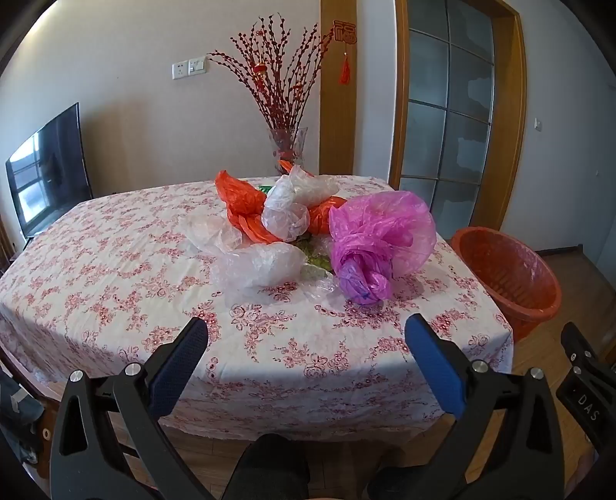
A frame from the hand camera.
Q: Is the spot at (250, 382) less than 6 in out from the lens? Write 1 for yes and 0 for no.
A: 0
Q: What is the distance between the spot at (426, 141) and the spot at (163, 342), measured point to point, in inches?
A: around 65.2 in
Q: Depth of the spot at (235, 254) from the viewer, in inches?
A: around 10.1 in
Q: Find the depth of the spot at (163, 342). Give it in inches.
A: around 8.0 in
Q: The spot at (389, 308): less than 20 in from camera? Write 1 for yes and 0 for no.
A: 1
